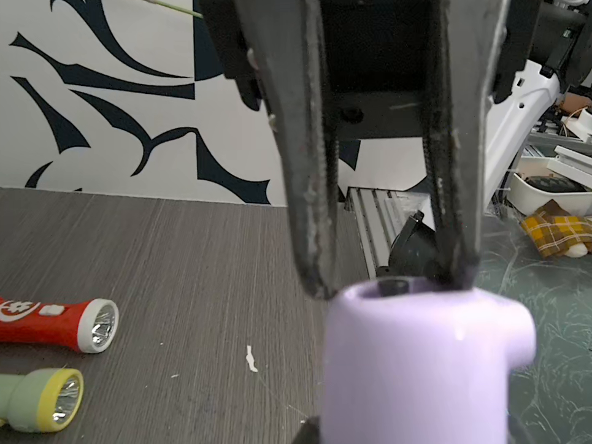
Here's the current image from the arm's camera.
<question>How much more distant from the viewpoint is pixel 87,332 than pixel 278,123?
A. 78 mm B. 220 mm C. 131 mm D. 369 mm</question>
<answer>D</answer>
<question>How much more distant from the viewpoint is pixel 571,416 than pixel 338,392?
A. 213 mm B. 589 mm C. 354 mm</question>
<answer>C</answer>
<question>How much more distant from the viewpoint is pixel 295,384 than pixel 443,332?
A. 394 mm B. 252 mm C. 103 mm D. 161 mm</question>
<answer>A</answer>
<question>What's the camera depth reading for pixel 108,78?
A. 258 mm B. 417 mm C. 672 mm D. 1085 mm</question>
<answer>C</answer>
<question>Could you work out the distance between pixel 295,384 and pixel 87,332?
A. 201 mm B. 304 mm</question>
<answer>A</answer>
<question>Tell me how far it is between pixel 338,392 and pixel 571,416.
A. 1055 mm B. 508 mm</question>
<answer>B</answer>
